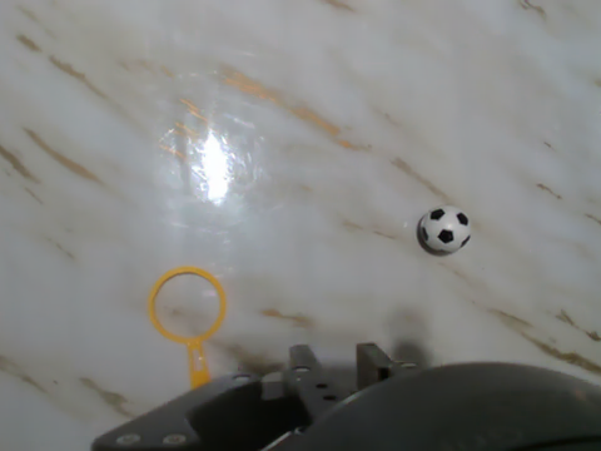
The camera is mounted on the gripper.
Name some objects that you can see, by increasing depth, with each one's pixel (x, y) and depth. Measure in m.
1. small soccer ball: [445, 229]; 0.413 m
2. yellow magnifying glass: [199, 375]; 0.436 m

